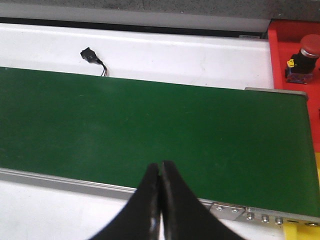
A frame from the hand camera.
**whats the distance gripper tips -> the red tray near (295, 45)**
44 cm

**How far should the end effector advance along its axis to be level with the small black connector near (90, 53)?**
37 cm

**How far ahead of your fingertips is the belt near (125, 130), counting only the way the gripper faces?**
18 cm

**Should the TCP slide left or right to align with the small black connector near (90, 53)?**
left

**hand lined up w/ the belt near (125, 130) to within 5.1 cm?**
no

